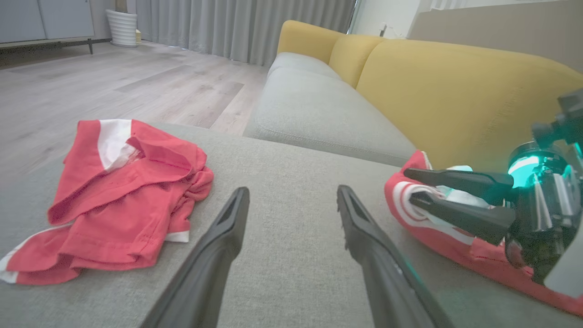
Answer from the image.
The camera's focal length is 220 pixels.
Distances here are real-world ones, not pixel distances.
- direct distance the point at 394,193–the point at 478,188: 0.07 m.
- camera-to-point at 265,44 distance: 3.29 m.
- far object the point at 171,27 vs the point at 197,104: The point at 171,27.
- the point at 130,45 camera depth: 2.61 m.
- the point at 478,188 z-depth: 0.19 m.
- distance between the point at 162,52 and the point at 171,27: 0.70 m.
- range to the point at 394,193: 0.20 m.
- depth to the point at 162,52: 2.75 m.
